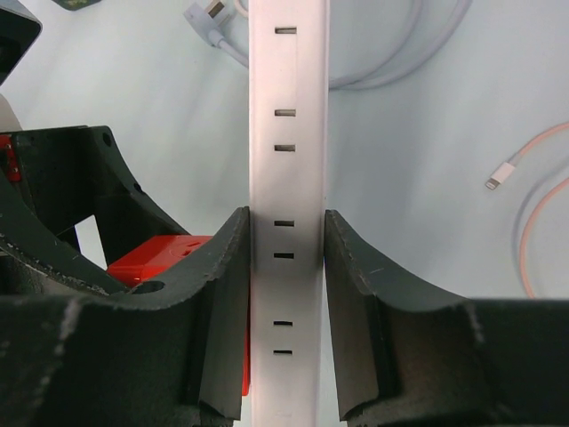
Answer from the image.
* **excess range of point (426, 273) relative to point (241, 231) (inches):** 6
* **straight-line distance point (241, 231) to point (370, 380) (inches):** 3
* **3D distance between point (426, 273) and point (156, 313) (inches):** 10
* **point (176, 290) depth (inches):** 3
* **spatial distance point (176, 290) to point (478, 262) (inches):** 10
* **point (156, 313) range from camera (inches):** 2
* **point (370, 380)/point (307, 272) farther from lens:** point (307, 272)
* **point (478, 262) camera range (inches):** 10
